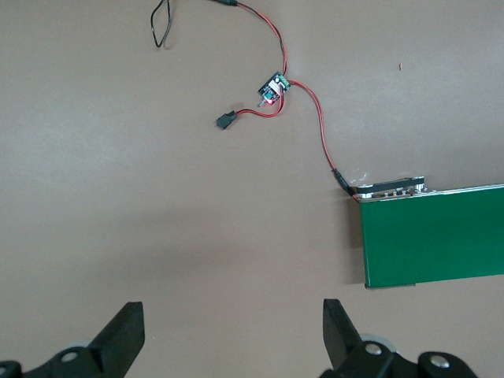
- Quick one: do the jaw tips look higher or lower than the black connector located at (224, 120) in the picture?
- In the picture, the jaw tips appear lower than the black connector located at (224, 120).
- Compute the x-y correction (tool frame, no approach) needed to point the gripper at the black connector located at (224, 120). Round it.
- Lining the jaws up with the black connector located at (224, 120) requires a translation of 2 inches to the left and 6 inches up.
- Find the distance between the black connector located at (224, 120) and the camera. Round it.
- In camera coordinates, the black connector located at (224, 120) has a depth of 22 inches.
